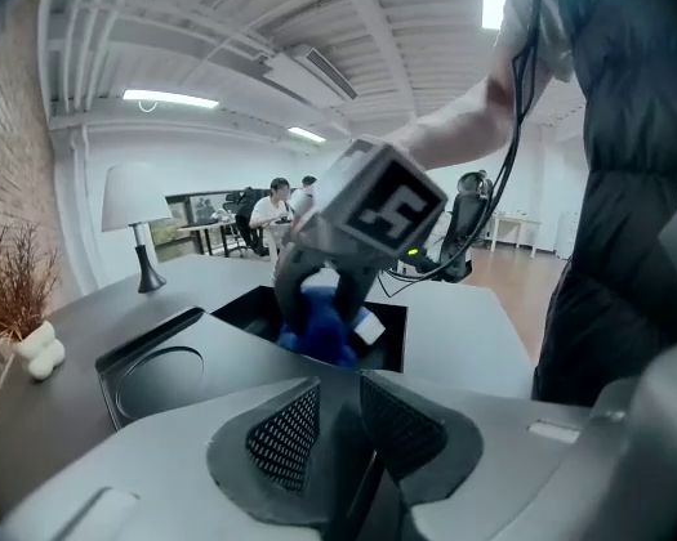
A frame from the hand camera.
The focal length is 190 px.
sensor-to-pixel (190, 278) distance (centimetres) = 53.6
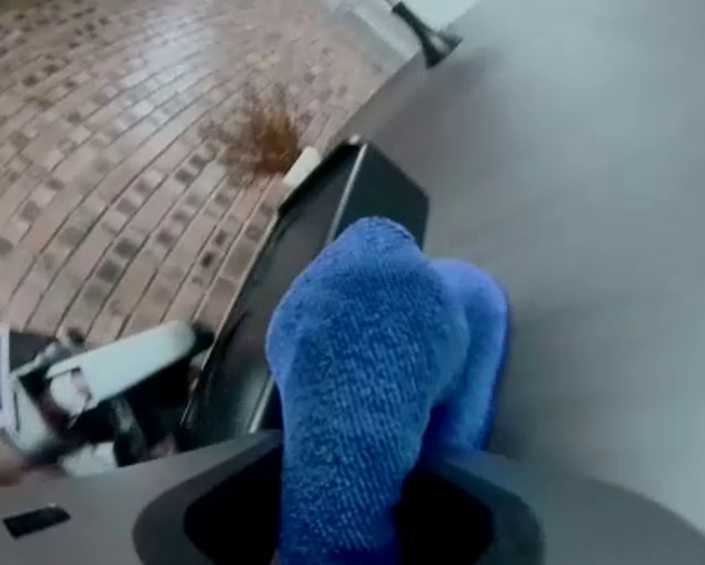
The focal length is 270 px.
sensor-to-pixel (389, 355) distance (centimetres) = 8.1
